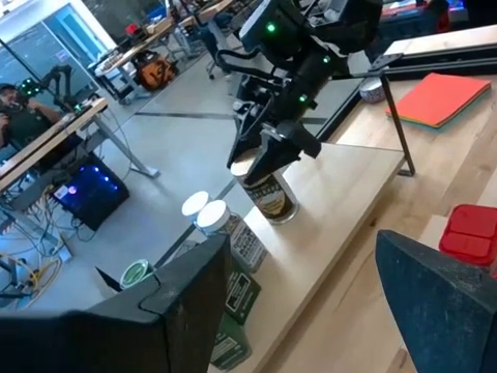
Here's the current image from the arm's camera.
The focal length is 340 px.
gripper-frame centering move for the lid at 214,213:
left 8 centimetres, then down 12 centimetres
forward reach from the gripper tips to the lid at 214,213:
30 centimetres
